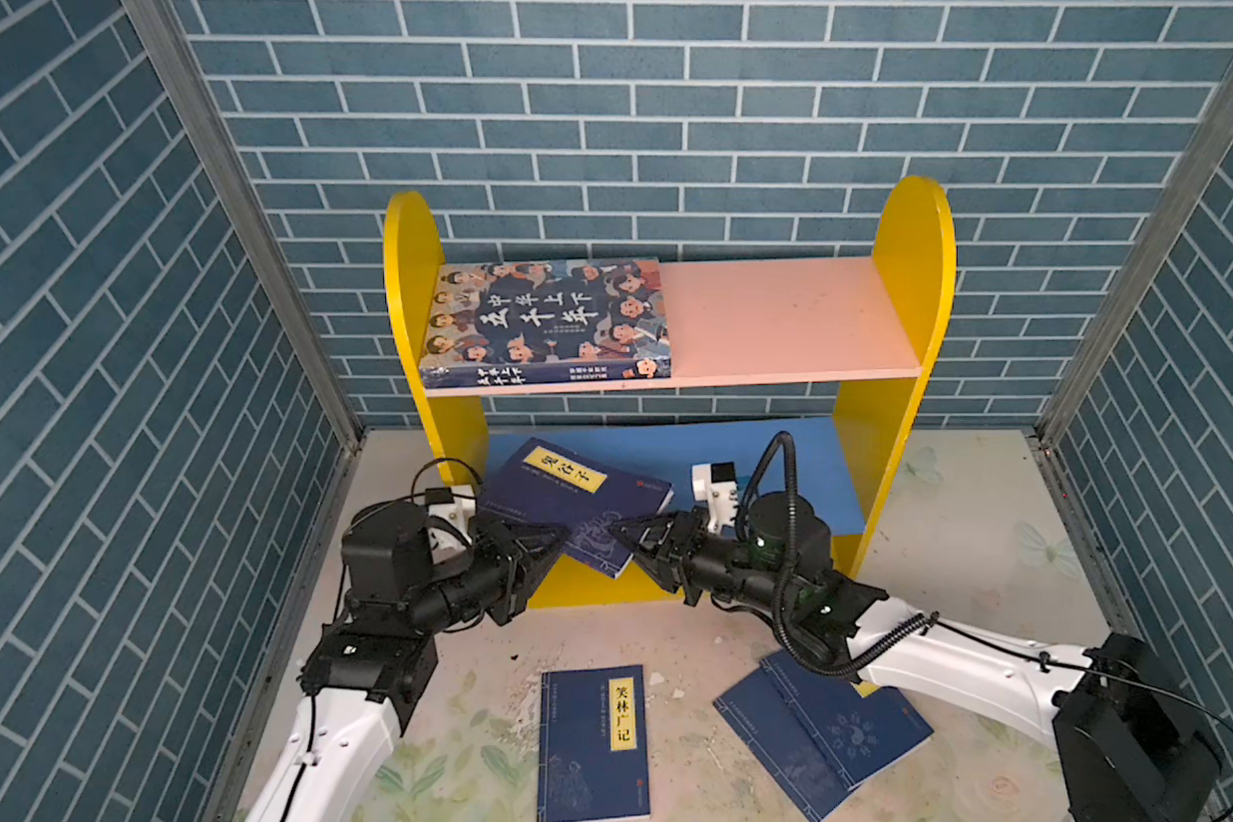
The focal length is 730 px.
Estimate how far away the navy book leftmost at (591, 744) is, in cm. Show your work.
Endpoints: (537, 744), (645, 744)
Physical span ≈ 13.2 cm
Span in the image = 645 - 537 = 108 px
Distance from the camera = focal length * physical span / span in the image = 730 * 13.2 / 108 = 89.2 cm
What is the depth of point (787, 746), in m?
0.889
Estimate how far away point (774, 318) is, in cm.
79.0
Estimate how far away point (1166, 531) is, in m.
0.995
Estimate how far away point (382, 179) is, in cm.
95.4
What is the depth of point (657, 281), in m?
0.786
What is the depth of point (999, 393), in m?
1.237
